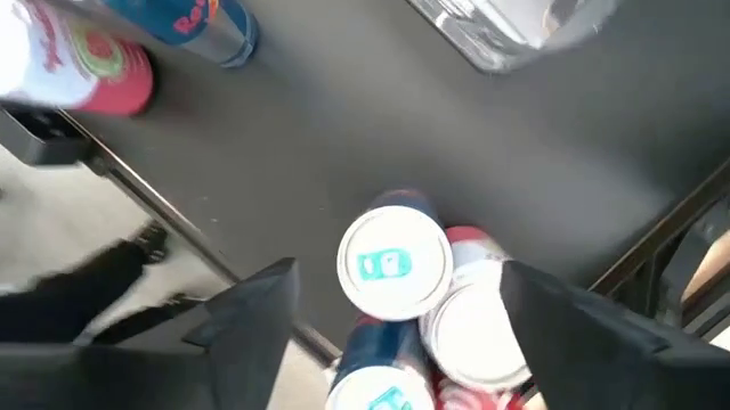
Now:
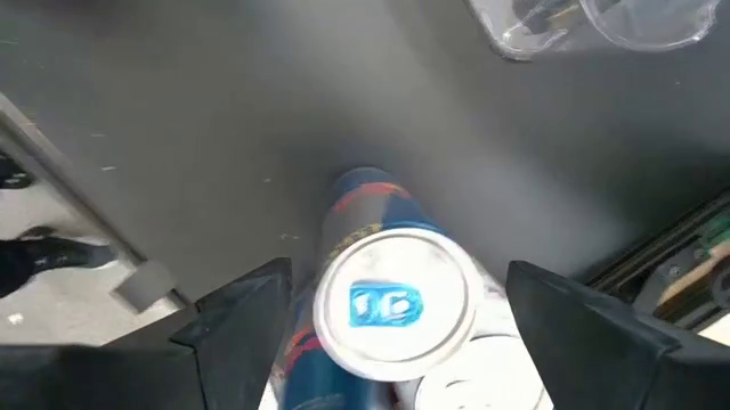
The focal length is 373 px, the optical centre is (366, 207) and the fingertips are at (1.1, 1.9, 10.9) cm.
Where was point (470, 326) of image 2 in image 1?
[448, 271]
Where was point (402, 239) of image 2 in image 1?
[387, 216]
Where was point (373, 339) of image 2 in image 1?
[381, 289]
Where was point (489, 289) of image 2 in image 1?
[492, 257]
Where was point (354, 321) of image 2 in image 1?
[365, 277]
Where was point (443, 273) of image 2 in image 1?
[422, 236]
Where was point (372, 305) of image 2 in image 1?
[375, 265]
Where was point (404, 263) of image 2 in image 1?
[393, 232]
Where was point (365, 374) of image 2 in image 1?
[380, 315]
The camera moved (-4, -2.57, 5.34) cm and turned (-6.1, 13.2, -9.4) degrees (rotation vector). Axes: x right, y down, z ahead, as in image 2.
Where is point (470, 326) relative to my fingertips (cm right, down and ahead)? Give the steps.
Same point in image 1: (448, 271)
Lens distortion: small
Corrected for the turn = (448, 271) rotated by (6.1, -13.2, 9.4) degrees = (353, 235)
Parallax in x = 353 - 470 = -117 px
Pixels from centre = 353 - 366 = -13 px
Depth = (focal length * move right - pixels from centre * move ahead) / parallax = (373 * (-4) - (-13) * 5.34) / (-117) = (-1492 - (-69.42)) / (-117) = -1422.58 / (-117) = 12.2 cm
Right of the camera = (x - centre x) * depth / focal length = (470 - 366) * 12.2 / 373 = 3.4 cm
Down from the camera = (y - centre y) * depth / focal length = (326 - 207) * 12.2 / 373 = 3.9 cm
From the fingertips = (right, down, depth) - fingertips = (3.4, 3.9, 12.2) - (1.1, 1.9, 10.9) = (2.3, 2.0, 1.3) cm
Is that point where the fingertips would close? no
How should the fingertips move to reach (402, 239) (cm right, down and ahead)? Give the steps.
Same point in image 1: (387, 216)
Lens distortion: small
Corrected for the turn = (387, 216) rotated by (6.1, -13.2, 9.4) degrees = (302, 172)
Parallax in x = 302 - 402 = -100 px
Pixels from centre = 302 - 366 = -64 px
Depth = (focal length * move right - pixels from centre * move ahead) / parallax = (373 * (-4) - (-64) * 5.34) / (-100) = (-1492 - (-341.76)) / (-100) = -1150.24 / (-100) = 11.5 cm
Right of the camera = (x - centre x) * depth / focal length = (402 - 366) * 11.5 / 373 = 1.1 cm
Down from the camera = (y - centre y) * depth / focal length = (239 - 207) * 11.5 / 373 = 1.0 cm
From the fingertips = (right, down, depth) - fingertips = (1.1, 1.0, 11.5) - (1.1, 1.9, 10.9) = (0.0, -0.9, 0.6) cm
Is that point where the fingertips would close? maybe
